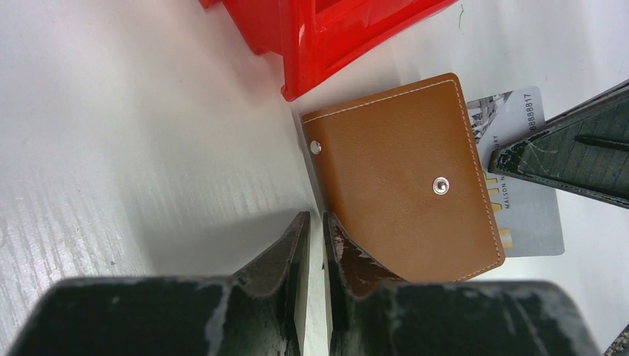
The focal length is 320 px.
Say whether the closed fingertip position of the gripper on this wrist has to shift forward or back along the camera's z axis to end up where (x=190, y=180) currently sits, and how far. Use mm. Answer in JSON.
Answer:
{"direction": "back", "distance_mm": 19}

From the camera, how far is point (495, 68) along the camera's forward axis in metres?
0.23

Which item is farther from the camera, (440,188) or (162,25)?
(440,188)

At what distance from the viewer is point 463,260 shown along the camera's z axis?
0.539 feet

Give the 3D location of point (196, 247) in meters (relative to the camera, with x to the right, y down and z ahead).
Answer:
(-0.050, 0.028, 0.130)

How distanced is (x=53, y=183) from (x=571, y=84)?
0.37 metres

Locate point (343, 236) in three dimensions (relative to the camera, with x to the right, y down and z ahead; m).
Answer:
(0.008, 0.020, 0.108)

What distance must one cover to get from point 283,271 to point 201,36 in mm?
107

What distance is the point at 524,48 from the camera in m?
0.25

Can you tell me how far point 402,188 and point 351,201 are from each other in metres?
0.03

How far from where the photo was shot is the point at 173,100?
0.421ft

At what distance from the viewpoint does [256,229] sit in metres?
0.14

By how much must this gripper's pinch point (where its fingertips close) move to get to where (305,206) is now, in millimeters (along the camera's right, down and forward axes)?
(-5, -5, 5)

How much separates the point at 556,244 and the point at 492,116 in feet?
0.23

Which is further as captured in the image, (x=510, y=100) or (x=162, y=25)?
(x=510, y=100)

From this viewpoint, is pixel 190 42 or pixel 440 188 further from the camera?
pixel 440 188

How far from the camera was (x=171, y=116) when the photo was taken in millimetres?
128

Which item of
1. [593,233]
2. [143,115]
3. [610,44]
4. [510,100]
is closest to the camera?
[143,115]

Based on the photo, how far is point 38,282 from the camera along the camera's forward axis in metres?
0.11

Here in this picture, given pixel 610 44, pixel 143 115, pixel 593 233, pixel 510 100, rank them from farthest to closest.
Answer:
pixel 610 44, pixel 593 233, pixel 510 100, pixel 143 115

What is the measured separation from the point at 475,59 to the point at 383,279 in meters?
0.20

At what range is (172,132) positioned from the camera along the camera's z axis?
12.8 centimetres

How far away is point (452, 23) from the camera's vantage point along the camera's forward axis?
0.21 meters

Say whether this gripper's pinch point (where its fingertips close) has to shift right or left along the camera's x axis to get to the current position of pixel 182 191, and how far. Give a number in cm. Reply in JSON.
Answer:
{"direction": "left", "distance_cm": 5.3}

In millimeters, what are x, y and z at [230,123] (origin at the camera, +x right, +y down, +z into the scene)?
(-39, -24, 139)

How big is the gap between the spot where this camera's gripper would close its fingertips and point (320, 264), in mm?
25

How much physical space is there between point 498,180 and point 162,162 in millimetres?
157
